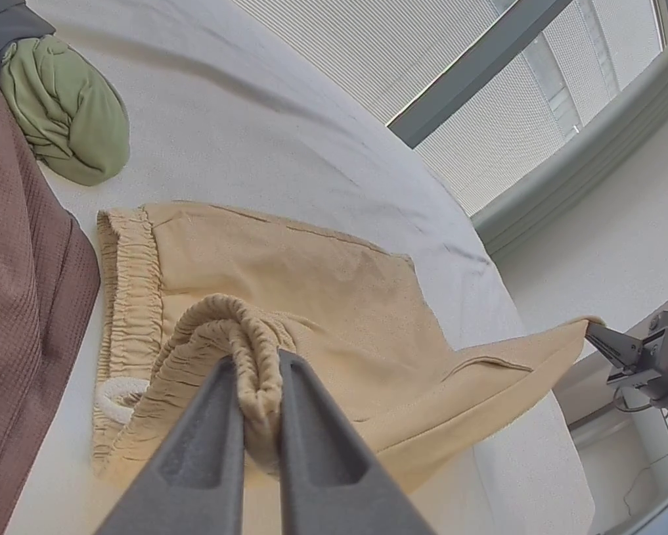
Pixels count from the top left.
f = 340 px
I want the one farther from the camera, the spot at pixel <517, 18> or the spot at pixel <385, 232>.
The spot at pixel <517, 18>

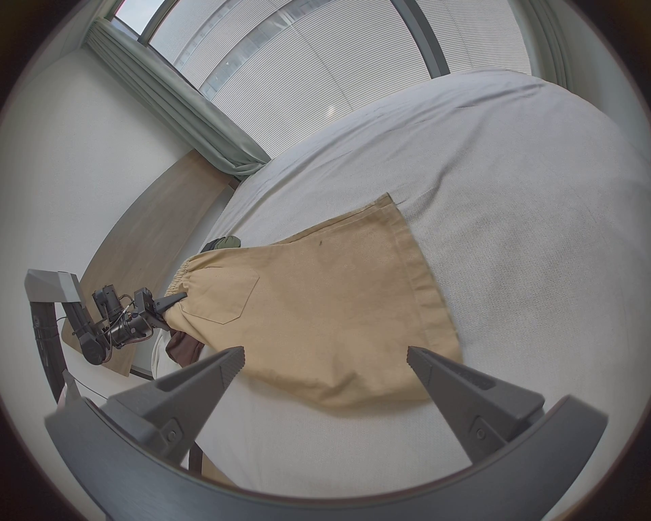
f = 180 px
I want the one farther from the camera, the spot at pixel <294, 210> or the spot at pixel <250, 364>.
The spot at pixel <294, 210>

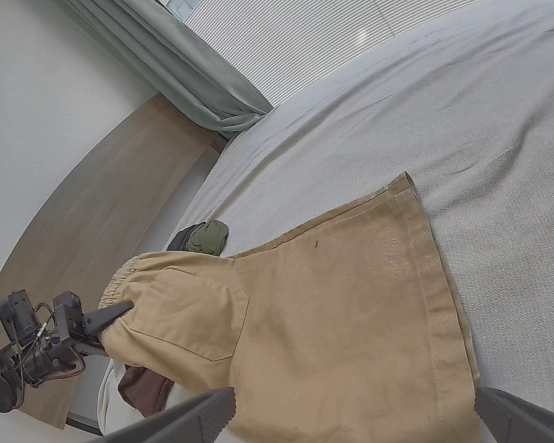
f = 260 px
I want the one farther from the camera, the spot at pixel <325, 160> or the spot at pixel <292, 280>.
The spot at pixel <325, 160>

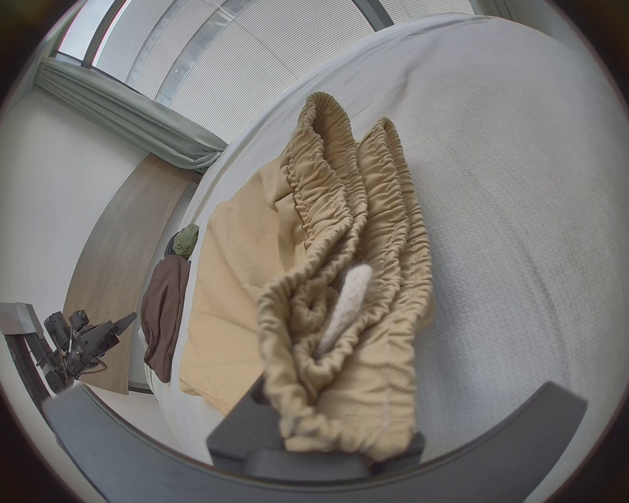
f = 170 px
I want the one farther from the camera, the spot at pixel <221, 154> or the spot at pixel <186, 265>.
The spot at pixel <221, 154>

